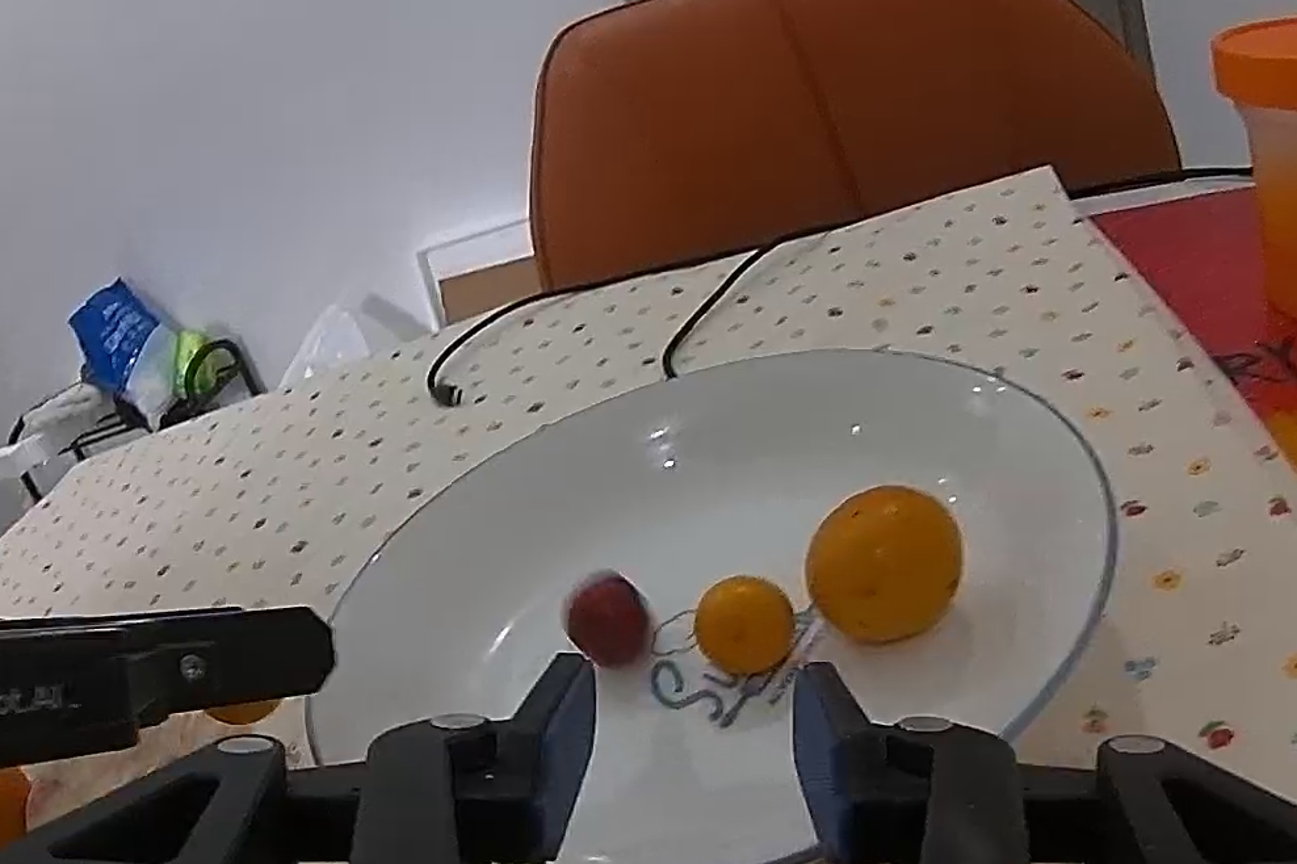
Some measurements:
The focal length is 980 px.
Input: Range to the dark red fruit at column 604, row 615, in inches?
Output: 10.0 inches
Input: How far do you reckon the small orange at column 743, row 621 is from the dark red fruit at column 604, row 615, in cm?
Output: 4.2 centimeters
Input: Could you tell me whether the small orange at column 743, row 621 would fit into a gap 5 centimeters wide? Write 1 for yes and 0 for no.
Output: 1
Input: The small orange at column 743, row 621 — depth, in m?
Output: 0.233 meters
